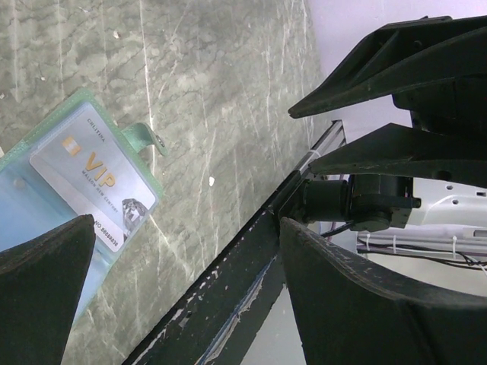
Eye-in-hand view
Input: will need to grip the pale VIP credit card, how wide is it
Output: Looks like 5.3 cm.
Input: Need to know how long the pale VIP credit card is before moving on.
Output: Best guess, 8.8 cm.
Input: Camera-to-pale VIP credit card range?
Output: Somewhere near 21.0 cm.
